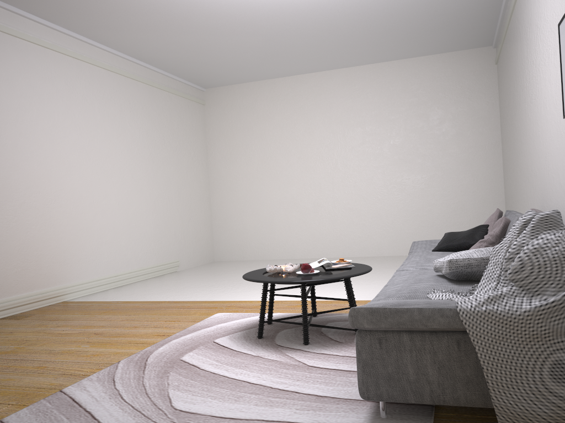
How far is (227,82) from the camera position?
873 cm

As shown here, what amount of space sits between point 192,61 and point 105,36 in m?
1.51

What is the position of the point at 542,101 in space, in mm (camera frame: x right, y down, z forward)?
(1974, -910, 4020)

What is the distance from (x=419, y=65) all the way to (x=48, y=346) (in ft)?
21.8

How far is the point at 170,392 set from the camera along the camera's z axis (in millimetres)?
2481

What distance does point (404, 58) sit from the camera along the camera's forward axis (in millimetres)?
7944

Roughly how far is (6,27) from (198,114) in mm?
3970

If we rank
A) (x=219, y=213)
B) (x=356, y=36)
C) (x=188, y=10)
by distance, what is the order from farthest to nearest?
1. (x=219, y=213)
2. (x=356, y=36)
3. (x=188, y=10)

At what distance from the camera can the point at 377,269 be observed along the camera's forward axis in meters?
6.62

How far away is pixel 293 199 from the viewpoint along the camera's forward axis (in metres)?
8.62

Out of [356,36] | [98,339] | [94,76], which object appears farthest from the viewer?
[356,36]

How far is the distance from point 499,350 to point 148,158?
254 inches

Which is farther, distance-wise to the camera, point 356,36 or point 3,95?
point 356,36

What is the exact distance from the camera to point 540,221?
200cm

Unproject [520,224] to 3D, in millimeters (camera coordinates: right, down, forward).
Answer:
(923, 55, 2071)

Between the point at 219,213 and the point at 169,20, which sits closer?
the point at 169,20

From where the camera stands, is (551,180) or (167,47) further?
(167,47)

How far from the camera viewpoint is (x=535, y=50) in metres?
4.18

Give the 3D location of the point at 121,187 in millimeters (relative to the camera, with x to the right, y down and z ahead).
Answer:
(-2474, -335, 6682)

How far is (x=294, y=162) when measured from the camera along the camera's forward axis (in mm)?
8587

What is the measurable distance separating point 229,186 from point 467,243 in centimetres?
575

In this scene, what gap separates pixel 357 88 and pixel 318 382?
6493 millimetres

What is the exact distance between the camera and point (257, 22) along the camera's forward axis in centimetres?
599
